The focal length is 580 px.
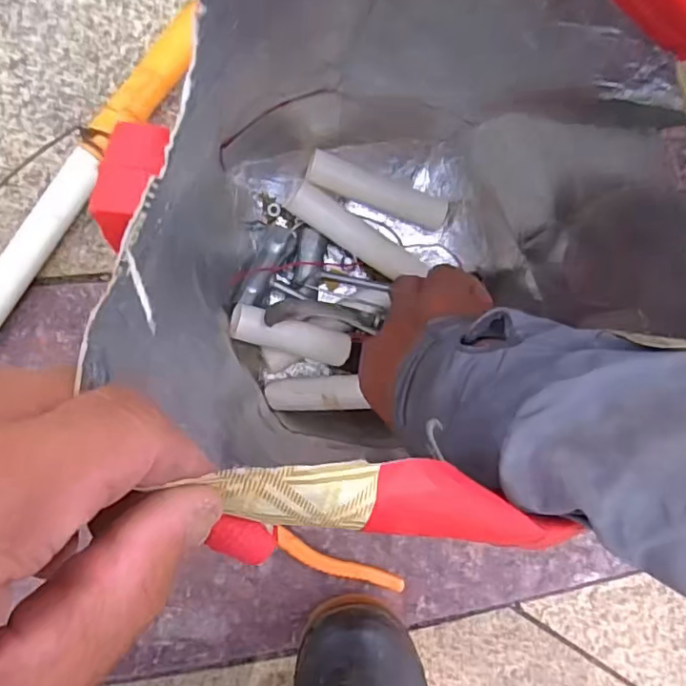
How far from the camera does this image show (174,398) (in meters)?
0.28

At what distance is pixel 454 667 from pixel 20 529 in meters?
0.46

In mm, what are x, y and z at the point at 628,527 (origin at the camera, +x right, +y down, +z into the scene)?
(92, 60, 187)

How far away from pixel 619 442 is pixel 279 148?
12.79 inches

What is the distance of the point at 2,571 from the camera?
0.10 m

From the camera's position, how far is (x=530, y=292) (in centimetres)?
38.9

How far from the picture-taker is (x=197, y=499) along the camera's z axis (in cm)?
14.4

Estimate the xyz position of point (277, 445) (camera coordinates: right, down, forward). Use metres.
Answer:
(-0.037, 0.059, 0.333)

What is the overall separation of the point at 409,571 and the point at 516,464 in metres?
0.30

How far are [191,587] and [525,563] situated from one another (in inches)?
10.66

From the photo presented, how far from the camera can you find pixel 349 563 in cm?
45.3

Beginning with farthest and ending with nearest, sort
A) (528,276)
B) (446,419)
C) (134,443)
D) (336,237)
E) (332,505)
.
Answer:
(336,237) → (528,276) → (446,419) → (332,505) → (134,443)

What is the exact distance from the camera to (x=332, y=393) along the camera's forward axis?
0.42 m

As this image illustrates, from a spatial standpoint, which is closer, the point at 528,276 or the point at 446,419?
the point at 446,419

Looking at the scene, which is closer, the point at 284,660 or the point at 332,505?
the point at 332,505

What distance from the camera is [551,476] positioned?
0.20m

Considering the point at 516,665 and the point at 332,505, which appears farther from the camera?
the point at 516,665

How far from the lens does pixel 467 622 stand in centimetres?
47.4

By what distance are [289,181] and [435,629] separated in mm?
376

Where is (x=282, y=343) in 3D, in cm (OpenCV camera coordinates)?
(-4.1, 0.0, 39.5)

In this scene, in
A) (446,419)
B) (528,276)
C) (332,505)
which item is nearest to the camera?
(332,505)

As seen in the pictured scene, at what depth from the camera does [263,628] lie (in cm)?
45.2

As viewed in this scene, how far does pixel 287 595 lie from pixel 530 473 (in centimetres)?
31.0
